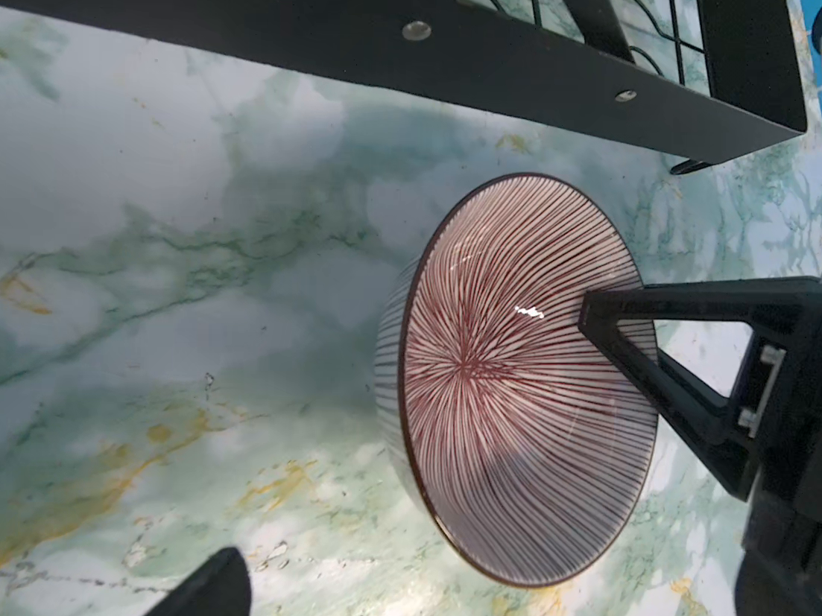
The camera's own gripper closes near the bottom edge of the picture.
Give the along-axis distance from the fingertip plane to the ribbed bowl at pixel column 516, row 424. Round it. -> 9 cm or so.
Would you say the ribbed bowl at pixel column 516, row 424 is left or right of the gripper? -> Right!
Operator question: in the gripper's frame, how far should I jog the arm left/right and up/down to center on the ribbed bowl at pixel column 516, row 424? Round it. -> The gripper should go 1 cm right and 4 cm down.
